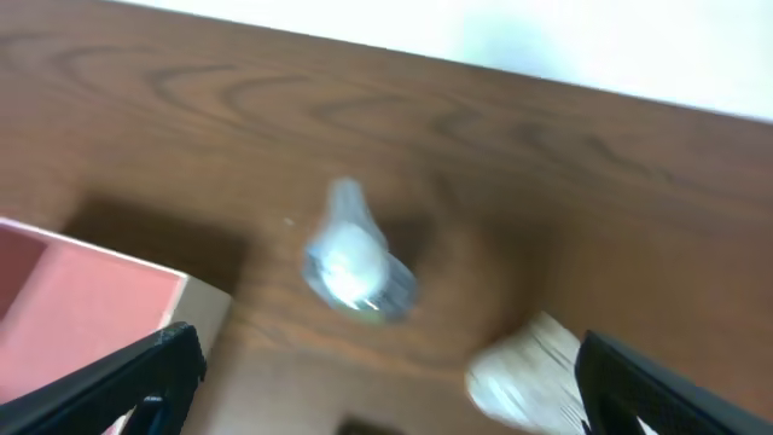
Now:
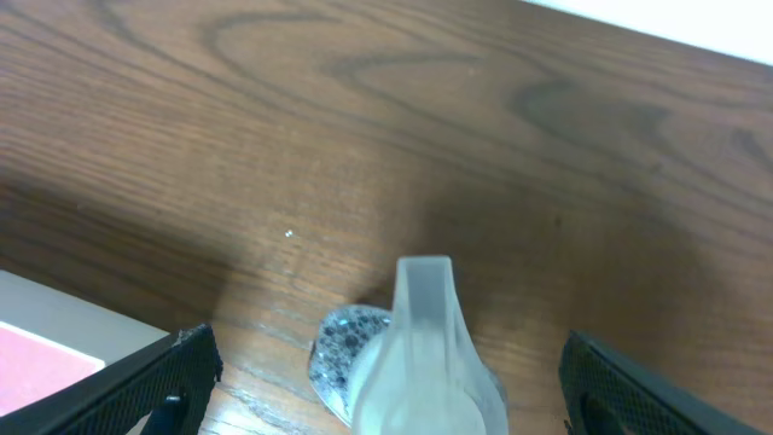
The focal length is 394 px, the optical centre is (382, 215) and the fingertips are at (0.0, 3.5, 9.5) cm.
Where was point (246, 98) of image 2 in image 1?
[254, 135]
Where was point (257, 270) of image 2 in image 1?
[267, 246]
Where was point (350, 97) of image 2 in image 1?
[326, 130]
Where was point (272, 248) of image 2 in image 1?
[276, 231]
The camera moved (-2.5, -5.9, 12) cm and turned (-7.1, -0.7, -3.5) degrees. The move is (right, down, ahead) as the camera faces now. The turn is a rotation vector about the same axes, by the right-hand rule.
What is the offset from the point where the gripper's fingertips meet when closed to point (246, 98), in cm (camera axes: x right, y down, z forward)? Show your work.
In image 1: (254, 135)
Lens distortion: small
With the camera's turn undone = (254, 135) rotated by (7.1, 0.7, 3.5) degrees = (262, 75)
Disparity in y = 75 - 98 = -23 px
Pixels from centre = 75 - 215 = -140 px
Depth = (focal length * move down - pixels from centre * move ahead) / disparity = (394 * (-5.9) - (-140) * 12) / (-23) = (-2324.6 - (-1680)) / (-23) = -644.6 / (-23) = 28.0 cm
Right of the camera = (x - centre x) * depth / focal length = (246 - 382) * 28.0 / 394 = -9.7 cm
Down from the camera = (y - centre y) * depth / focal length = (98 - 215) * 28.0 / 394 = -8.3 cm
Offset = (right, down, depth) - fingertips = (-9.7, -8.3, 28.0) - (0.0, 3.5, 9.5) = (-9.7, -11.8, 18.5) cm
Between the fingers? no
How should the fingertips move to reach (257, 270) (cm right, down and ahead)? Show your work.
In image 1: (267, 246)
Lens distortion: small
With the camera's turn undone = (267, 246) rotated by (7.1, 0.7, 3.5) degrees = (272, 190)
Disparity in y = 190 - 270 = -80 px
Pixels from centre = 190 - 215 = -25 px
Depth = (focal length * move down - pixels from centre * move ahead) / disparity = (394 * (-5.9) - (-25) * 12) / (-80) = (-2324.6 - (-300)) / (-80) = -2024.6 / (-80) = 25.3 cm
Right of the camera = (x - centre x) * depth / focal length = (257 - 382) * 25.3 / 394 = -8.0 cm
Down from the camera = (y - centre y) * depth / focal length = (270 - 215) * 25.3 / 394 = 3.5 cm
Offset = (right, down, depth) - fingertips = (-8.0, 3.5, 25.3) - (0.0, 3.5, 9.5) = (-8.0, 0.0, 15.8) cm
Between the fingers? no
